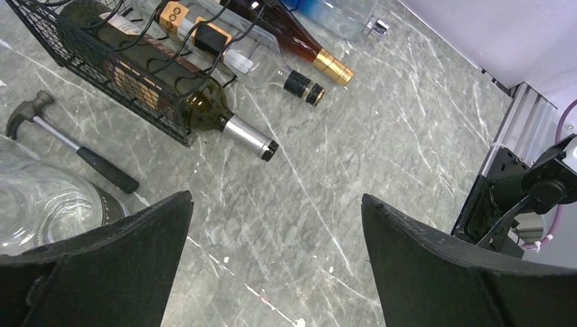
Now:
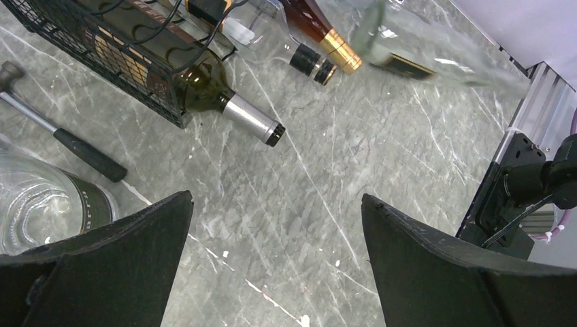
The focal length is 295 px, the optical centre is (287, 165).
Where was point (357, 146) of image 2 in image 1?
[348, 160]
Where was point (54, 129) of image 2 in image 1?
[77, 147]
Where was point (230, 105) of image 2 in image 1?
[229, 124]
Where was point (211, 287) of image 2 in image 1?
[212, 291]
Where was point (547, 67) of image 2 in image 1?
[528, 86]
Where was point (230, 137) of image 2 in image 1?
[231, 153]
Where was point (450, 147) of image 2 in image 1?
[437, 161]
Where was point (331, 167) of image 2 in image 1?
[324, 180]
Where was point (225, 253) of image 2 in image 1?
[226, 259]
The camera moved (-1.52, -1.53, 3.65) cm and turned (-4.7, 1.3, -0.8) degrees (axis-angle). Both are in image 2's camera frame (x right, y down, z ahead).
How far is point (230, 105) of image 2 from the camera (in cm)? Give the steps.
Match in image 1: (229, 124)
Lens distortion: small
Without the rotation = (229, 124) rotated by (4.7, -1.3, 0.8) degrees = (222, 98)
Parallax in x = 222 - 230 = -8 px, too small to triangulate
Estimated depth: about 31.5 cm
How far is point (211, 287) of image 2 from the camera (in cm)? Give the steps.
Match in image 1: (212, 291)
Lens distortion: small
Without the rotation = (212, 291) rotated by (4.7, -1.3, 0.8) degrees = (206, 263)
Parallax in y = 263 - 287 = -24 px
Pixels from centre = 263 - 165 = 98 px
Depth = (focal length * move down - pixels from centre * move ahead) / parallax = (295 * (-1.53) - 98 * 3.65) / (-24) = (-451.35 - 357.7) / (-24) = -809.05 / (-24) = 33.7 cm
